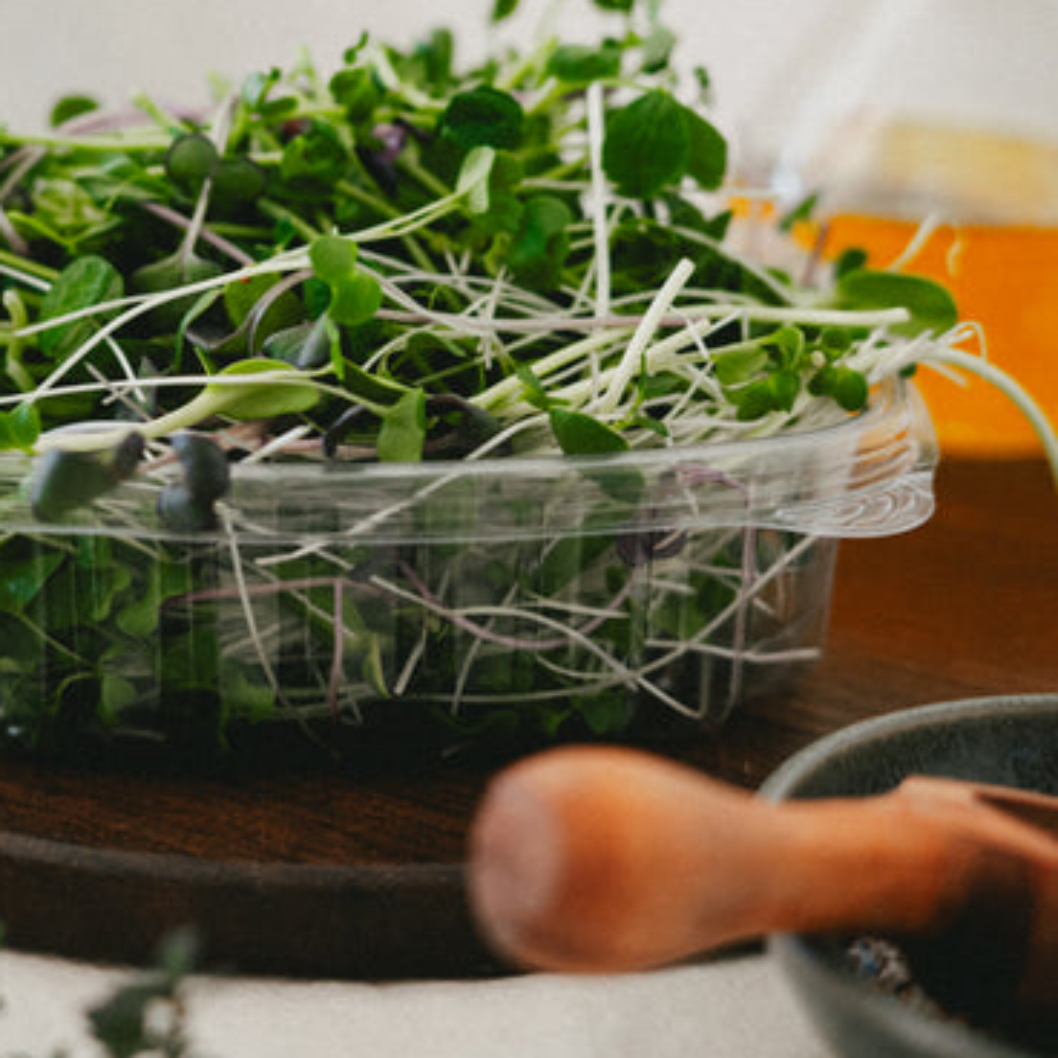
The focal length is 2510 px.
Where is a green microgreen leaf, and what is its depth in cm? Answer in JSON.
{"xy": [76, 303], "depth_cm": 36.8}
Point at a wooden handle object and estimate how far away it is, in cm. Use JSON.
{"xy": [734, 861], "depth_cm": 26.7}
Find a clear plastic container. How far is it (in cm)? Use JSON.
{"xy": [303, 585], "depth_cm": 34.6}
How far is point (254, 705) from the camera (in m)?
0.35
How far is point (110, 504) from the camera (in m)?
0.34
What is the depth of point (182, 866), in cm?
33.6
